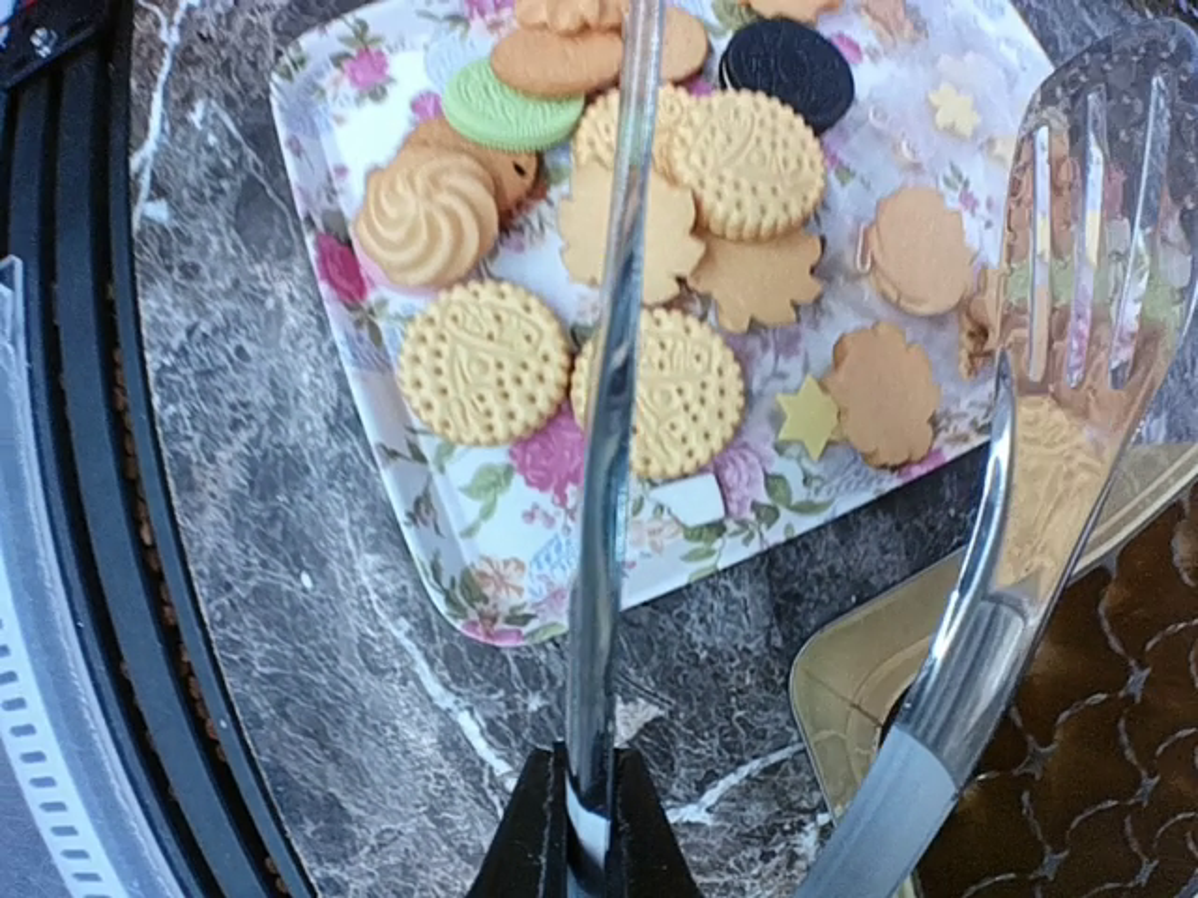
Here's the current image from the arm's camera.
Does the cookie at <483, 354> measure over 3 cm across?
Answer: Yes.
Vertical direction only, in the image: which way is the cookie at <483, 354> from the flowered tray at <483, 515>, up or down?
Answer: up
